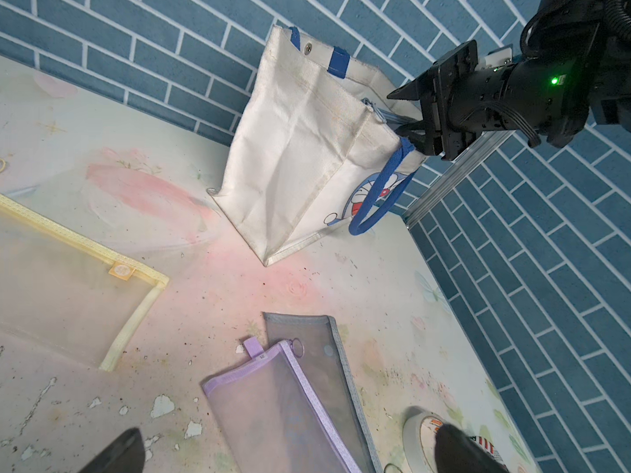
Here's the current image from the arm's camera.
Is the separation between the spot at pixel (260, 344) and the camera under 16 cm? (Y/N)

N

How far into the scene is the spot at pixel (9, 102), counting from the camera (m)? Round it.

0.36

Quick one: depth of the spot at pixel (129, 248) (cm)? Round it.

33

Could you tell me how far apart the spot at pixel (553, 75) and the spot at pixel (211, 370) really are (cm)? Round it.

39

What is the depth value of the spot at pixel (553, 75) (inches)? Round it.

10

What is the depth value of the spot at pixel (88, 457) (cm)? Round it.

20

